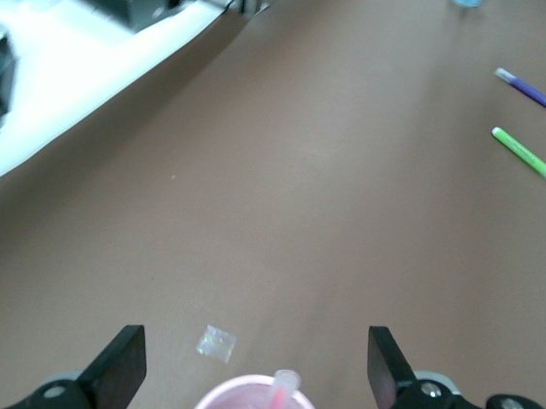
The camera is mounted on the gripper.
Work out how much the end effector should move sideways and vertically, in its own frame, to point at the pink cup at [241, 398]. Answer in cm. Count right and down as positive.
[-2, 9]
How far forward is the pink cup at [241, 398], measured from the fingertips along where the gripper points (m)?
0.08
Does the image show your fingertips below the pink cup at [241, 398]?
no
